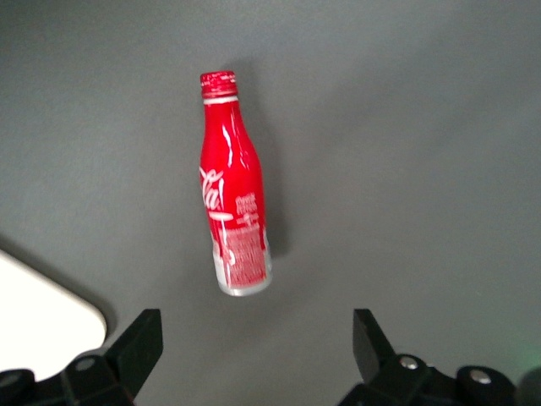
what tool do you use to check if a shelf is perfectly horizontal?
a spirit level
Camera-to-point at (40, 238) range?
The point at (40, 238) sits about 30.6 cm away.
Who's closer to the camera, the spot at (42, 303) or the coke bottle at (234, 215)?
the coke bottle
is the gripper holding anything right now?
no, there's nothing between its fingers.
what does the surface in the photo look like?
it's a plain, smooth grey surface.
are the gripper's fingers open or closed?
the gripper is open, with a wide gap between its two black fingers.
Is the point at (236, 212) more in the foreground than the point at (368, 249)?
Yes
